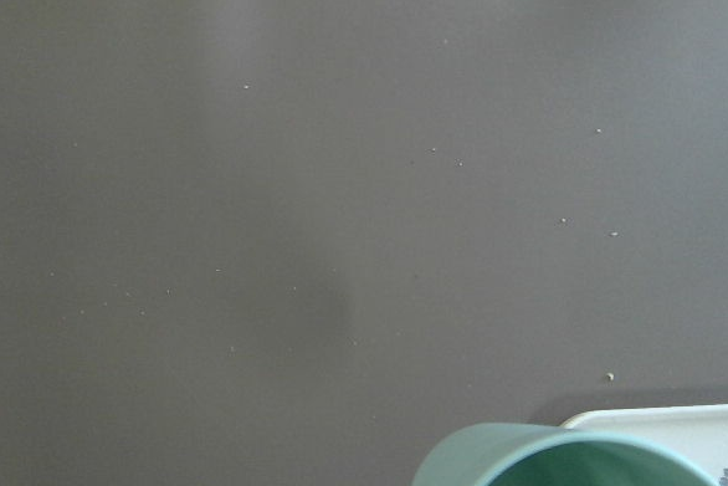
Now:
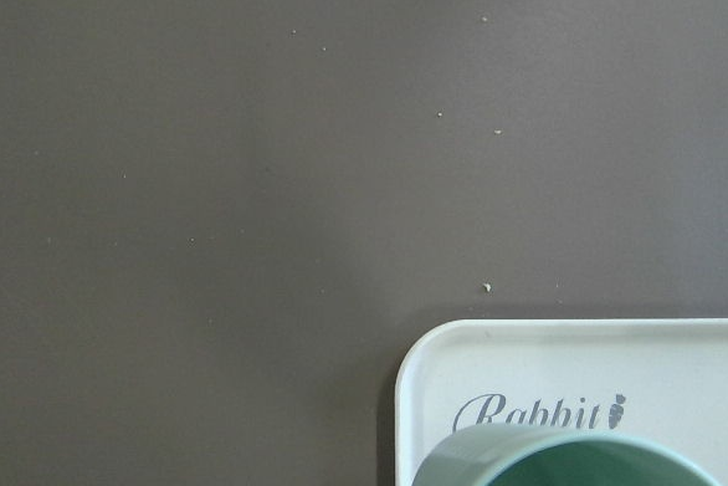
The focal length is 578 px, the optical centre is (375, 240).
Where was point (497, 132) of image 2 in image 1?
[614, 234]
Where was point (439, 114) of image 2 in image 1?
[563, 220]
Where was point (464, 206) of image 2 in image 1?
[588, 304]
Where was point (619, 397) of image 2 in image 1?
[726, 470]
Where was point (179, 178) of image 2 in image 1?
[342, 287]
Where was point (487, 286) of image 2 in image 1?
[610, 375]
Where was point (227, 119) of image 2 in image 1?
[381, 232]
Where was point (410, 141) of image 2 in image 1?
[539, 245]
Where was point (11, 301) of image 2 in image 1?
[204, 403]
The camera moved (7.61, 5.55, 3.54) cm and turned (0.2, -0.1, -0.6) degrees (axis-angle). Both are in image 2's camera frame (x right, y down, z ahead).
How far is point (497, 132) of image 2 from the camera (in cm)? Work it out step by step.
Match in image 1: (614, 234)
Lens distortion: small
Without the rotation = (614, 234) rotated by (-0.2, 0.1, 0.6) degrees = (615, 239)
Shift in x = 615 - 497 = 118 px
Pixels from centre = 615 - 375 = 240 px
Depth = (focal length * move right - pixels from centre * move ahead) / shift = (578 * 7.61 - 240 * 3.54) / 118 = (4398.58 - 849.6) / 118 = 3548.98 / 118 = 30.1 cm
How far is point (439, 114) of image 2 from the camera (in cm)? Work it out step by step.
Match in image 1: (563, 220)
Lens distortion: small
Without the rotation = (563, 220) rotated by (-0.2, 0.1, 0.6) degrees = (564, 224)
Shift in x = 564 - 439 = 125 px
Pixels from centre = 564 - 375 = 189 px
Depth = (focal length * move right - pixels from centre * move ahead) / shift = (578 * 7.61 - 189 * 3.54) / 125 = (4398.58 - 669.06) / 125 = 3729.52 / 125 = 29.8 cm
